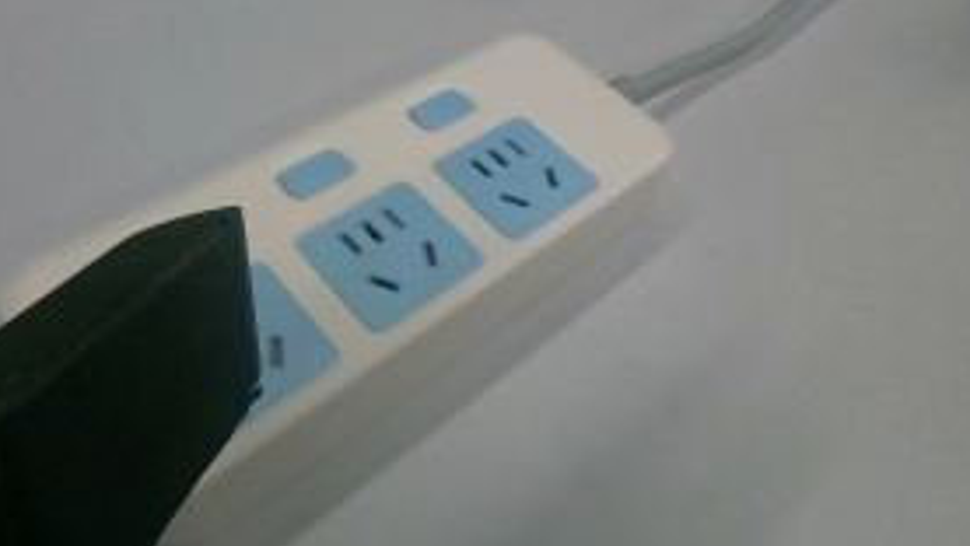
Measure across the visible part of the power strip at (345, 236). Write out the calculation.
Real size ≈ 7.2 cm
Opposite edges: (280, 145), (436, 365)
Size in pixels = √((436 - 280)² + (365 - 145)²) = 270 px
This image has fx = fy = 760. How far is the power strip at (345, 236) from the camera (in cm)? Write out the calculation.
Distance = focal length × real size / size in pixels = 760 × 7.2 / 270 = 20.3 cm
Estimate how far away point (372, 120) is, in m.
0.214
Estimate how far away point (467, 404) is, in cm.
18.9
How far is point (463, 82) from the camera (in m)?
0.230
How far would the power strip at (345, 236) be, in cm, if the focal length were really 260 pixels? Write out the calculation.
Distance = focal length × real size / size in pixels = 260 × 7.2 / 270 = 6.9 cm
